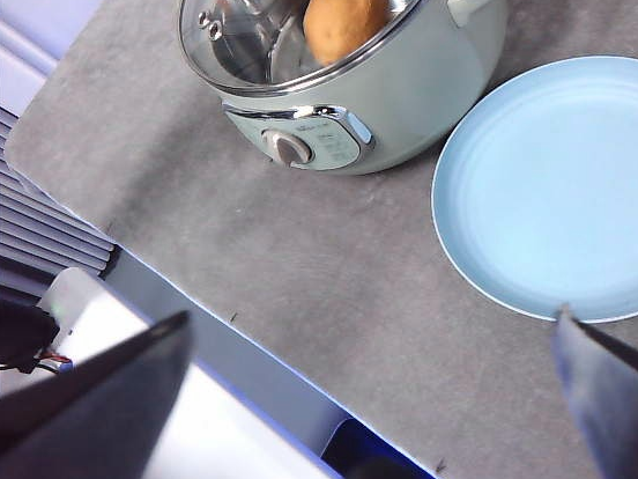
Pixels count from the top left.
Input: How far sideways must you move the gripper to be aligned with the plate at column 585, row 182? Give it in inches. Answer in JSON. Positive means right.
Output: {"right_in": 5.9}
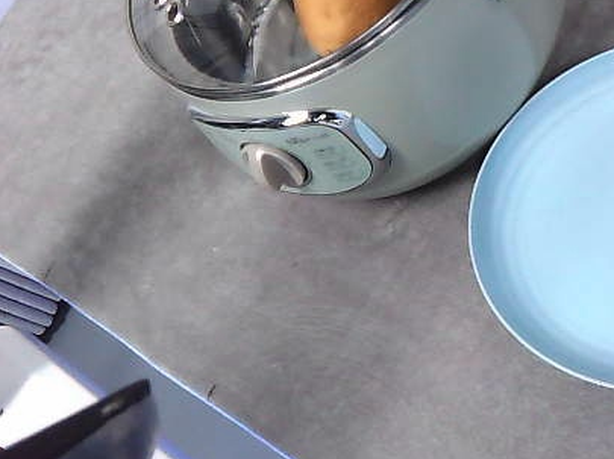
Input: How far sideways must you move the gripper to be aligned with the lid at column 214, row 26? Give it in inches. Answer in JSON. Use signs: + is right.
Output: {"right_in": -4.7}
